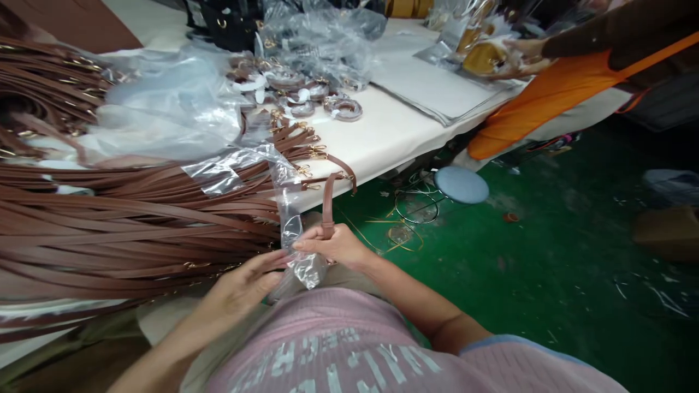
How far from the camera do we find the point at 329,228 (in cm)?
26.9

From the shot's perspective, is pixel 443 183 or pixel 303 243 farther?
pixel 443 183

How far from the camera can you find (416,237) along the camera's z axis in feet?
3.732

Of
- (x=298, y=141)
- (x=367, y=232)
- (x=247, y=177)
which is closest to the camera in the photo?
(x=247, y=177)

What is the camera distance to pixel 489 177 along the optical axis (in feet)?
5.248

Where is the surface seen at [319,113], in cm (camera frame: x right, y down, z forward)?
(-8.9, -31.3, 49.4)

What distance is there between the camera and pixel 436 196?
1.347 metres

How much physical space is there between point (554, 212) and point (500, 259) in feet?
3.815

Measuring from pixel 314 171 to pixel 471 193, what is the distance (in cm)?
81.8

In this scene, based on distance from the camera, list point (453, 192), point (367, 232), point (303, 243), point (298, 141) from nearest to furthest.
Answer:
point (303, 243)
point (298, 141)
point (453, 192)
point (367, 232)

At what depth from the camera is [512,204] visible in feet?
5.139

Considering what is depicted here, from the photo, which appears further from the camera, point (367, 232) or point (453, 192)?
point (367, 232)

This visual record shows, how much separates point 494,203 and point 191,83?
78.49 inches

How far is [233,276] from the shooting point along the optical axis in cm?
21.2

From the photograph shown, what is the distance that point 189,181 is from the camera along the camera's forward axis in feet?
0.850

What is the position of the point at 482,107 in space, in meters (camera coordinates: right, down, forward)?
(0.527, -0.462, 0.682)

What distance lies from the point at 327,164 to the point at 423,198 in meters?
1.110

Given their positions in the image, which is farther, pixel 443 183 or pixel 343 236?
pixel 443 183

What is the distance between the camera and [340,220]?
3.663 feet

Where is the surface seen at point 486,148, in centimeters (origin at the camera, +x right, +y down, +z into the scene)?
(69.8, -31.6, 87.2)

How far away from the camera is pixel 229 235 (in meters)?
0.314

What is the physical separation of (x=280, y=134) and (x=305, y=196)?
19.5 cm

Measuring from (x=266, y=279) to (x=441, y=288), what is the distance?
1.212 meters
